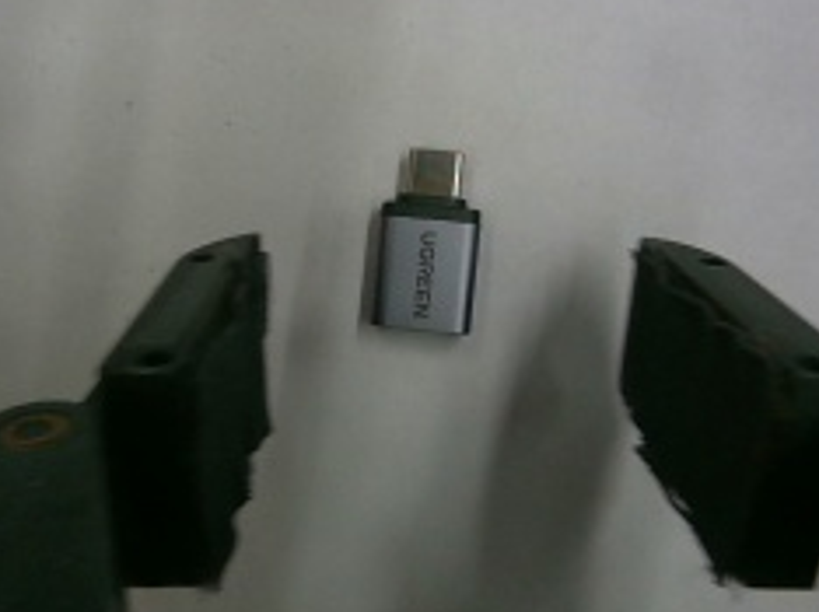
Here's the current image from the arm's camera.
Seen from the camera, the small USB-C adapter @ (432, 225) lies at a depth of 0.110 m.
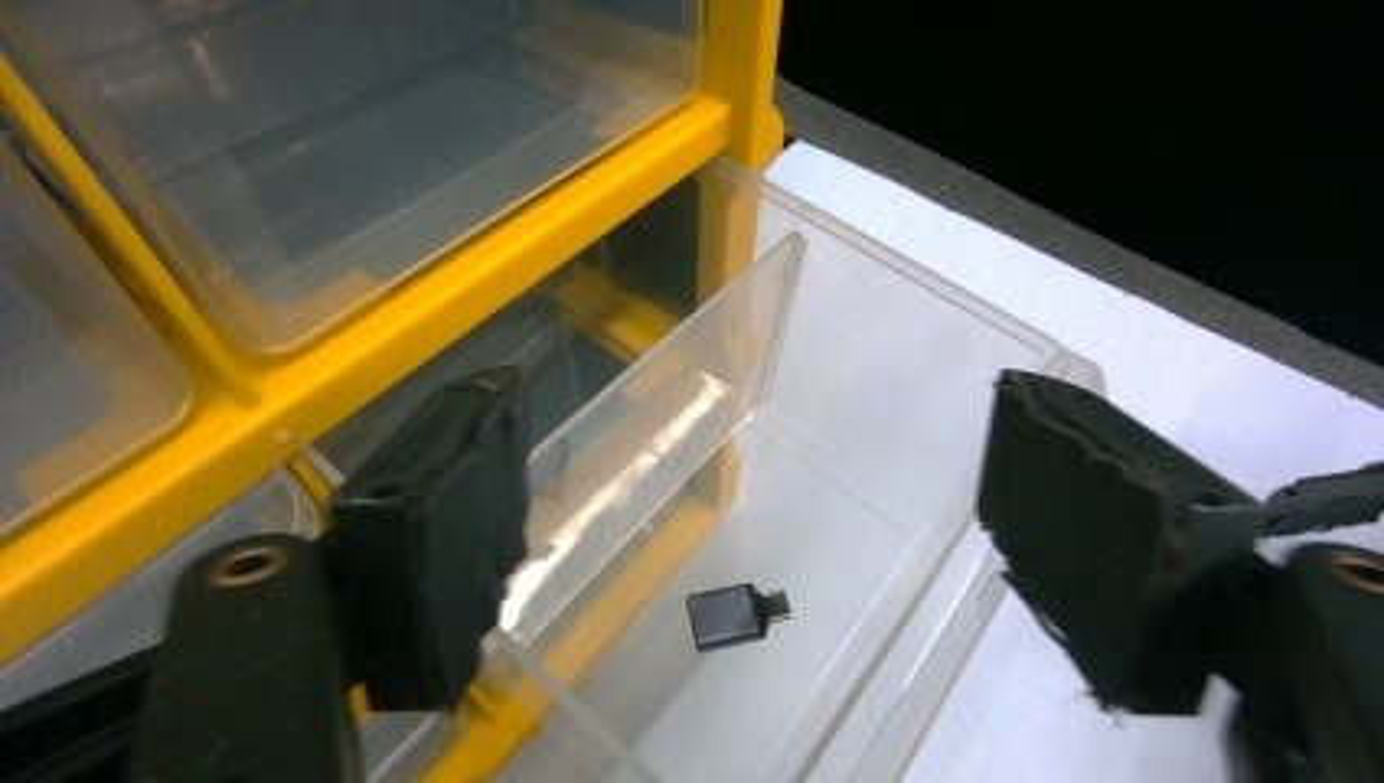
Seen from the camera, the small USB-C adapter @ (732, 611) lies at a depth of 0.187 m.
